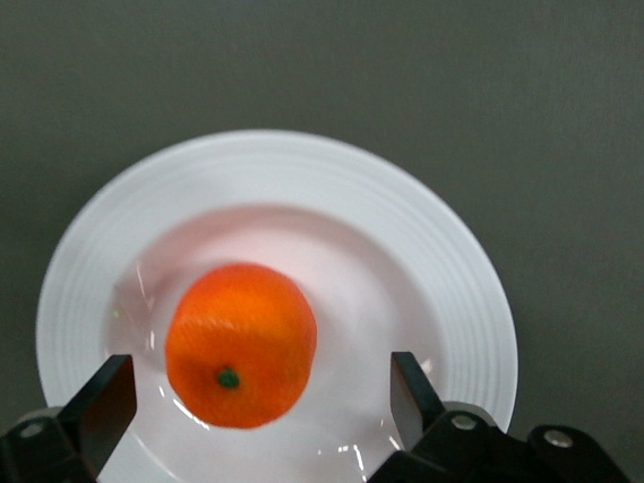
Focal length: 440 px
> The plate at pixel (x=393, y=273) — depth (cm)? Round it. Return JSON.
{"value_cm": 20}
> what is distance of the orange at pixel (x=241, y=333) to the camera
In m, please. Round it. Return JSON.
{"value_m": 0.17}
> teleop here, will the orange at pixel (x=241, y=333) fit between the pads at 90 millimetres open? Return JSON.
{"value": true}
